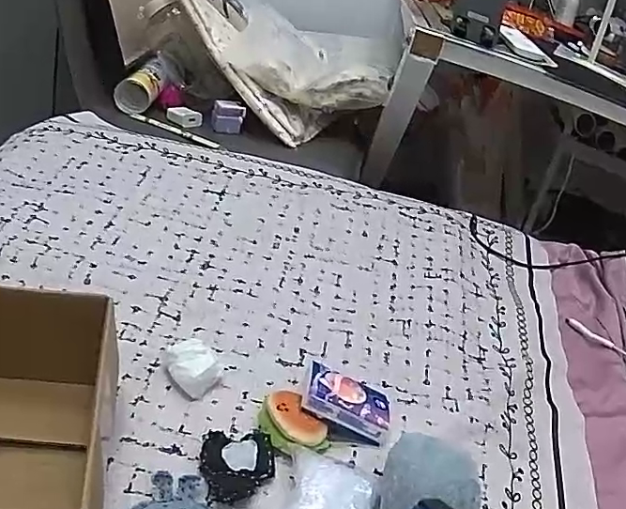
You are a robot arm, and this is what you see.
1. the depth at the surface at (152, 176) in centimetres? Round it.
85 cm
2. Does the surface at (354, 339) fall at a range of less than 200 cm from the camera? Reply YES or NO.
YES
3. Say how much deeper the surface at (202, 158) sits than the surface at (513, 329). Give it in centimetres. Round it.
16 cm
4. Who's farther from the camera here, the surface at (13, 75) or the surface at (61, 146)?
the surface at (13, 75)
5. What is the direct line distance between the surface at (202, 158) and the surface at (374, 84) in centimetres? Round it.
32 cm
